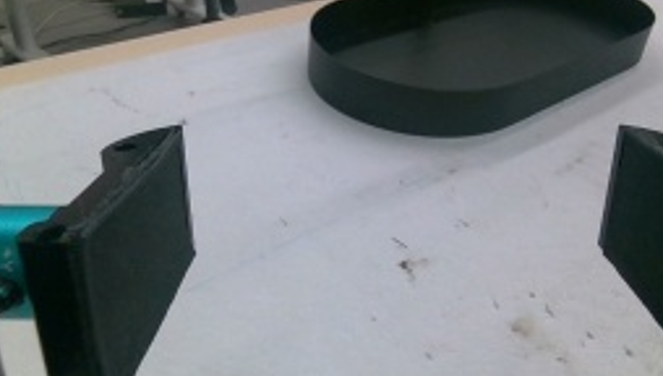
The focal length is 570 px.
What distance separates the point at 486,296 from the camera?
0.23 m

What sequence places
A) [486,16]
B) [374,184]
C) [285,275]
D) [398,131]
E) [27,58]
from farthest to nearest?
[27,58] → [486,16] → [398,131] → [374,184] → [285,275]

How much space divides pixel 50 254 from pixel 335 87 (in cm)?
27.2

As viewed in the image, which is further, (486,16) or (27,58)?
(27,58)

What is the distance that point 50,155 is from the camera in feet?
0.95

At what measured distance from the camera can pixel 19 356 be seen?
7.77 inches

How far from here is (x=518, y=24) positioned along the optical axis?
466mm

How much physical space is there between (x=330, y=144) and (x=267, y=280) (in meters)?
0.10

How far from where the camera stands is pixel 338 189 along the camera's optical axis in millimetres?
277

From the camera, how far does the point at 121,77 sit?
0.36 metres

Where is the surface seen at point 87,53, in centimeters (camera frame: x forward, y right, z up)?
(38.2, -16.4, 9.1)

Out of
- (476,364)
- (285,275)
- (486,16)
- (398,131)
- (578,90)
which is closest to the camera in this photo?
(476,364)

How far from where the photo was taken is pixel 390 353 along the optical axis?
204mm

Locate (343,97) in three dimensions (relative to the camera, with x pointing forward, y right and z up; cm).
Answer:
(32.7, 0.7, 5.3)

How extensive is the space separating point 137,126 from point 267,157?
7.7 cm

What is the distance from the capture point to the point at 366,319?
0.707ft

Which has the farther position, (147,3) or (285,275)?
(147,3)

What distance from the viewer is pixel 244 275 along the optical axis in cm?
23.1

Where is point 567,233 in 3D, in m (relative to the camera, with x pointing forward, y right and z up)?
(0.258, 0.108, -0.021)

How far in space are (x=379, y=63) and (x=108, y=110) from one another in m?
0.18

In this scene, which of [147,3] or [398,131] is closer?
[398,131]

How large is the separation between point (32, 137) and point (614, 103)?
0.35 m

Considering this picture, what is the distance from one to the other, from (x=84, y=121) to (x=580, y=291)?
0.26 meters
